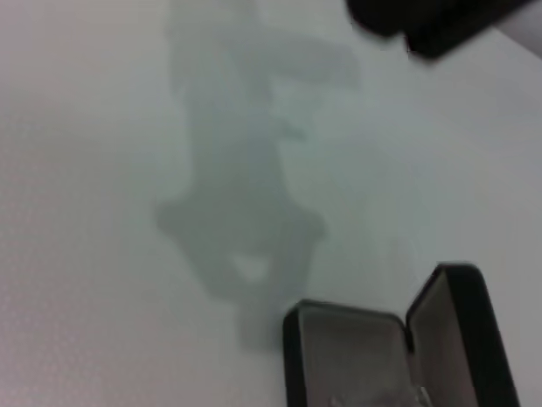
What's the range from the camera to pixel [29, 73]? Report lengths in cm. Use a full sentence. Pixel [29, 73] sits 25.5 cm from the camera.
how much further is pixel [218, 212] than pixel [38, 296] from the cam
Report lengths in cm. Use a full sentence. Along the viewing axis, pixel [218, 212] lies beyond pixel [38, 296] by 6.1 cm.
Now find how far pixel [38, 296] is from pixel [29, 73]. Report lengths in cm. Use a full sentence. The straight-line distance between pixel [29, 73] and pixel [38, 296] is 11.3 cm.
Estimate how far from the lens pixel [343, 238] is. Report lengths in cm. Use a full sentence. Relative to the camera, pixel [343, 238] sits at a depth of 29.8 cm.
what depth is pixel [251, 245] at
Report lengths in cm. Use a full sentence. The distance between the lens and pixel [251, 245] is 26.4 cm.
camera to pixel [371, 284] distance pls
Report lengths in cm. Use a full sentence. Along the camera's viewing axis, pixel [371, 284] is 29.0 cm out.
Where along the depth axis is pixel [214, 239], counting from the camera? Report lengths in cm. Use a full sentence. The estimated depth of pixel [214, 239] from the camera is 25.5 cm.
